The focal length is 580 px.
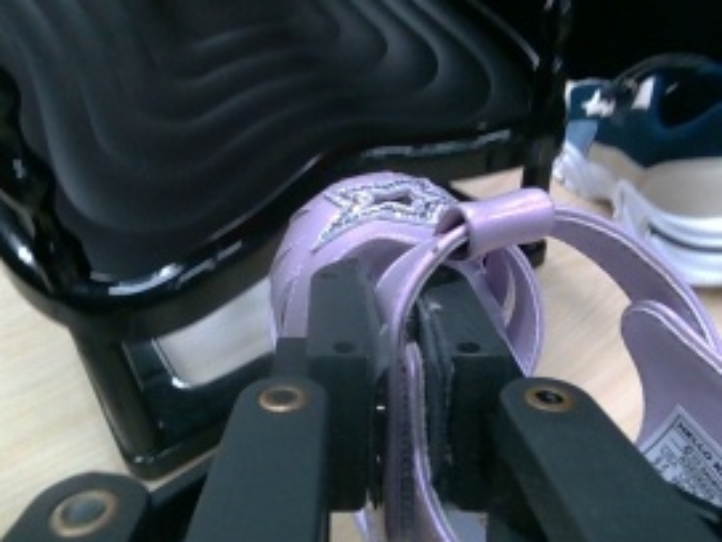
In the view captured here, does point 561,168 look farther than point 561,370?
Yes

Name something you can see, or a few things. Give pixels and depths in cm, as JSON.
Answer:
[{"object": "sandal", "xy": [489, 224], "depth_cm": 9.9}, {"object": "black shelf", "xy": [205, 83], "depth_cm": 27.2}]

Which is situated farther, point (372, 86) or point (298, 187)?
point (372, 86)

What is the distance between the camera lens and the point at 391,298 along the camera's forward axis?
0.098m

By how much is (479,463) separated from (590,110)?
37.9 centimetres

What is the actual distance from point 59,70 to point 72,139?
0.147 feet

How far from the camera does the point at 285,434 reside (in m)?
0.065

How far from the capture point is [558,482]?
0.194ft

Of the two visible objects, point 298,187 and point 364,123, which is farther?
point 364,123

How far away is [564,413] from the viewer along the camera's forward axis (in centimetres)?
7.0

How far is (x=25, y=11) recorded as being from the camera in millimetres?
272

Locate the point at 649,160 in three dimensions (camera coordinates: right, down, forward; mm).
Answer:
(168, -64, 344)

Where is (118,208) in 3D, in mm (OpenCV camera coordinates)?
(-97, -25, 224)

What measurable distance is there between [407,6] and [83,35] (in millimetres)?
178

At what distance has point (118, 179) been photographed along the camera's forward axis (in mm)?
232

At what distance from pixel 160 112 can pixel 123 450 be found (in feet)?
0.498

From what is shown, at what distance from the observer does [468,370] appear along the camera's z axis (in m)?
0.080

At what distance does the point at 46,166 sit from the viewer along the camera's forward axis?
0.574ft
